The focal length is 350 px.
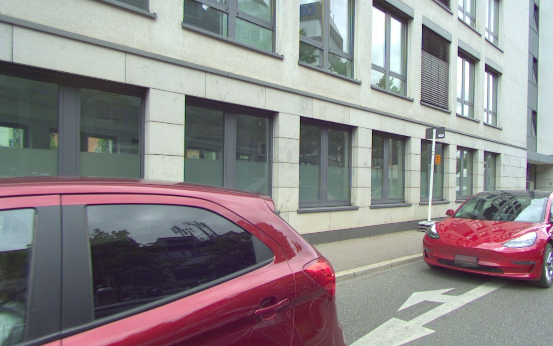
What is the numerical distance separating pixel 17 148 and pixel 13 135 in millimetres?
170

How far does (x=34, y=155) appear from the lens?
4.76 meters

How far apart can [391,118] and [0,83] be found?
8899 millimetres

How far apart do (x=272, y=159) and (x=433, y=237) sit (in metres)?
3.36

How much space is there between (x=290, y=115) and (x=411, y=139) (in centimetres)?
514

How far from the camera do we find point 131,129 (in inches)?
221

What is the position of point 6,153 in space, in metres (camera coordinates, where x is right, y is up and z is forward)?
(-3.48, 0.24, 4.56)

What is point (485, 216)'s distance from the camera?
20.8ft

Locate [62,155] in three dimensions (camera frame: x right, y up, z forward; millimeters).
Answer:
(-2993, 241, 4943)

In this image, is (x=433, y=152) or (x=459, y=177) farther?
(x=459, y=177)

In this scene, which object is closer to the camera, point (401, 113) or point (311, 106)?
point (311, 106)

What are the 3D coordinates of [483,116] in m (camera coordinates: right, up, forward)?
(8.41, 2.20, 14.45)

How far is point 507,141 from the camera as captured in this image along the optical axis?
16.2 meters

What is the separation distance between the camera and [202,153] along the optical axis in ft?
21.0

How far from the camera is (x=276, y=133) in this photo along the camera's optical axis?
740 cm

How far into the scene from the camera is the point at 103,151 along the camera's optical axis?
5.32m

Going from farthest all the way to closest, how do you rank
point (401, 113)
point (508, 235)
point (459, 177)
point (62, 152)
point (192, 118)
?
point (459, 177) → point (401, 113) → point (192, 118) → point (508, 235) → point (62, 152)

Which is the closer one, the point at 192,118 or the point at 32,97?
the point at 32,97

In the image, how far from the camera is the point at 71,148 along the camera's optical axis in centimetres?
502

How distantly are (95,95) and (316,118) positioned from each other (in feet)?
15.1

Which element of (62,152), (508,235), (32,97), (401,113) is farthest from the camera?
(401,113)

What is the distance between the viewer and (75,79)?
5044 mm

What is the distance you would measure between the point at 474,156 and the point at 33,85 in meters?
14.9
